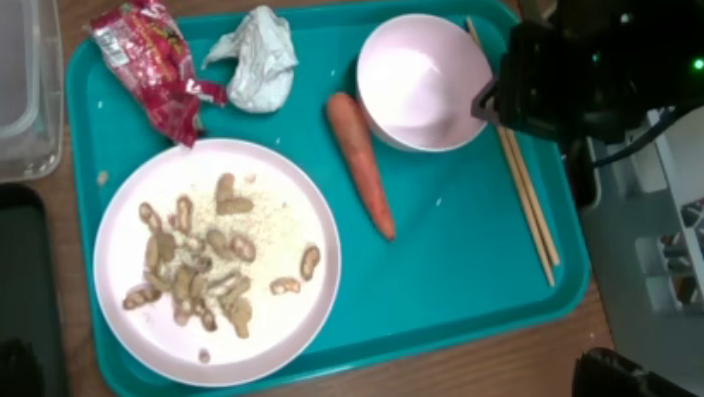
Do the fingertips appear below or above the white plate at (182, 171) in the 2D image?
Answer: below
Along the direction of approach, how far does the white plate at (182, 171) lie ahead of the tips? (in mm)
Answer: roughly 328 millimetres
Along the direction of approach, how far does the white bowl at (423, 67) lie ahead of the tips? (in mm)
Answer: roughly 414 millimetres
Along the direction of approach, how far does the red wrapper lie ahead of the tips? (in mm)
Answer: roughly 370 millimetres
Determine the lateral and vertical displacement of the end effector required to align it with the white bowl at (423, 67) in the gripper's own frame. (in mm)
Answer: right 100 millimetres; down 63 millimetres
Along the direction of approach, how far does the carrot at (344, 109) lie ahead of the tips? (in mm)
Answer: roughly 366 millimetres
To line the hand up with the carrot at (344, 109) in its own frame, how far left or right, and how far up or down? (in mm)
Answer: right 28 millimetres; down 84 millimetres
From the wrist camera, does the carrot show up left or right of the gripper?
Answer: right
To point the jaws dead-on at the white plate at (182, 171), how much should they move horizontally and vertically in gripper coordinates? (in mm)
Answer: left 101 millimetres; down 123 millimetres
